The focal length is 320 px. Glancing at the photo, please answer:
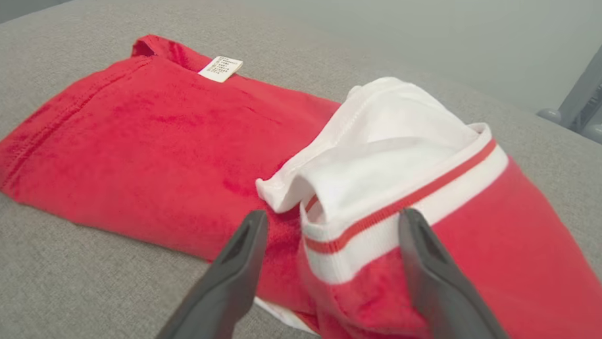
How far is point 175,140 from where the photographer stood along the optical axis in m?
0.228

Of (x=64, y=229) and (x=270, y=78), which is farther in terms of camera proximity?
(x=270, y=78)

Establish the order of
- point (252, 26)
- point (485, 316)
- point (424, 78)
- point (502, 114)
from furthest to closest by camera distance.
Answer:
point (252, 26)
point (424, 78)
point (502, 114)
point (485, 316)

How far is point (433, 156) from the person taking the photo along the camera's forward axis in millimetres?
120

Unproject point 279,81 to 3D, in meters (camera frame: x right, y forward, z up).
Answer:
(-0.019, 0.307, 0.081)

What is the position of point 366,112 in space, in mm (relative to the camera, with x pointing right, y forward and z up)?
(35, 173, 30)

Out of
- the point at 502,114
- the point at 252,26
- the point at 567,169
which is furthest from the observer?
the point at 252,26

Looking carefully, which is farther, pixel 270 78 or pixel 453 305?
pixel 270 78

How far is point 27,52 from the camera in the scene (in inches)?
13.92

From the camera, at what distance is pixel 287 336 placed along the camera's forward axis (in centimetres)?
15.4

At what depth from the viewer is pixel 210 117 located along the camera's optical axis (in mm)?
240

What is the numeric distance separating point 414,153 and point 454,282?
0.062m

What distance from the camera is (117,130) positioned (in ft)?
0.779

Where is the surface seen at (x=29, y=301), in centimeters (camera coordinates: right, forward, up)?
(-14.4, 17.5, -7.0)

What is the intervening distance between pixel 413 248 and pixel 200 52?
324mm

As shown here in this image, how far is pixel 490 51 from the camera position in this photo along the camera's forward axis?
537 millimetres

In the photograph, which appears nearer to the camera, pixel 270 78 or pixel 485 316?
pixel 485 316

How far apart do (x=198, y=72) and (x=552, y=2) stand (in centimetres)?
50.8

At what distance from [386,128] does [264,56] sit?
0.224m

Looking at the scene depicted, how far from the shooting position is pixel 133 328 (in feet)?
0.531

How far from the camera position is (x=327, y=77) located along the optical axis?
1.047ft

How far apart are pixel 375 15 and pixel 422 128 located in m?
0.565

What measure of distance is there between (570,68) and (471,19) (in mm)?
174
